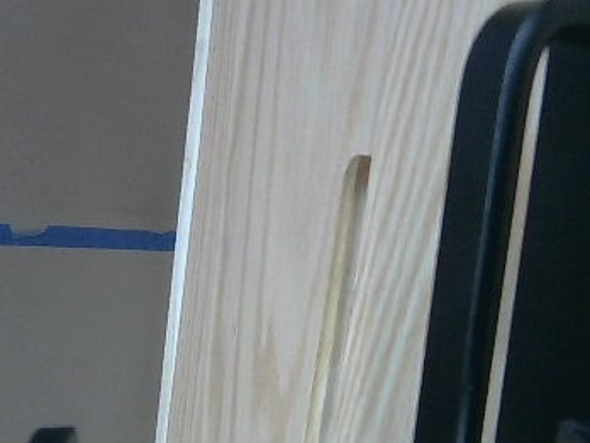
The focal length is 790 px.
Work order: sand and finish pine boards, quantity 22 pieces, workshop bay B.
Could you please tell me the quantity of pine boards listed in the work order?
22 pieces
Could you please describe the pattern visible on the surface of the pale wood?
The pale wood has streaky grain lines running along its length.
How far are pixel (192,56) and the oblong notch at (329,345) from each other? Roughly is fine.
17 cm.
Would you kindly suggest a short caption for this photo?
Close-up of a grooved wooden board
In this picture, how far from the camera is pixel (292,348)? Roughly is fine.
28 cm.
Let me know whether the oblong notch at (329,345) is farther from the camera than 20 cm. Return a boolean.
True
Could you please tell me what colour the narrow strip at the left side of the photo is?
The narrow strip at the left side is blue.
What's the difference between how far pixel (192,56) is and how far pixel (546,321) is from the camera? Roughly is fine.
20 cm.
